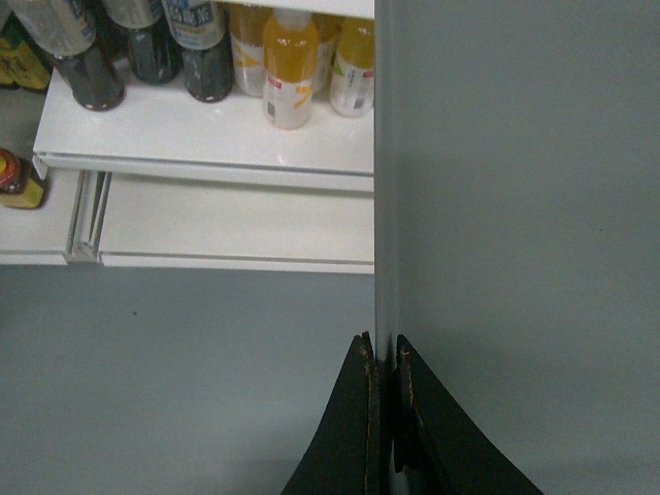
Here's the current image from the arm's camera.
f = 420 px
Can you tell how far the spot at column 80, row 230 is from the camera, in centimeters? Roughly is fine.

77 centimeters

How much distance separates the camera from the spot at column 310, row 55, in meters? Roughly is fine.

0.48 meters

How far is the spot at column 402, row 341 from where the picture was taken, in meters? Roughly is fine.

0.09 meters

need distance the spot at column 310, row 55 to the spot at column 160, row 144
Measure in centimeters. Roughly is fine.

25 centimeters

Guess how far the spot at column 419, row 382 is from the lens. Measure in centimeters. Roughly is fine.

8 centimeters

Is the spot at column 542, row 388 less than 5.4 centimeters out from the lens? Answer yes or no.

no

